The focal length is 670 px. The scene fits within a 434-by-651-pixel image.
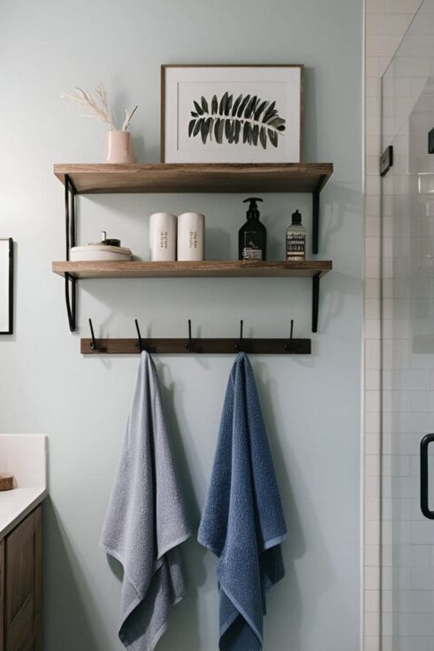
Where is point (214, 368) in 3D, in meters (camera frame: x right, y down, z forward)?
(-0.01, 0.14, 2.16)

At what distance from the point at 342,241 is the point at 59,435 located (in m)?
1.12

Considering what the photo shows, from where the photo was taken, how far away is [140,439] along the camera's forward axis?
204 centimetres

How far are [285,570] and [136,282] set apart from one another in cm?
106

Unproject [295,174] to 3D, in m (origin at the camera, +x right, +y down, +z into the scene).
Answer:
(0.23, -0.44, 2.00)

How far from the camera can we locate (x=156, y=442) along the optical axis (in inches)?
81.0

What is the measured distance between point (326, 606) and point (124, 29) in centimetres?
199

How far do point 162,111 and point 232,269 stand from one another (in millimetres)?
591

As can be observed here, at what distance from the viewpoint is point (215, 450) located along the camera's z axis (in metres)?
2.13

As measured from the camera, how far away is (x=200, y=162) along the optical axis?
2.15 meters

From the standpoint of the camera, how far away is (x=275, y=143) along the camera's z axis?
217 cm

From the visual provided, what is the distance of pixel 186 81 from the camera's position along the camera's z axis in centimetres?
218

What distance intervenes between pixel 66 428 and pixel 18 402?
0.18 meters

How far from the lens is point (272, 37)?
222 cm

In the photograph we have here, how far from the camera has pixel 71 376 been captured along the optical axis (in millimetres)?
2157

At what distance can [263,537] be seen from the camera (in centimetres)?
202

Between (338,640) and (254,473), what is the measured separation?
0.64m

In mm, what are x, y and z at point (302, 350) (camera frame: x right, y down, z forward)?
(273, 81, 2154)
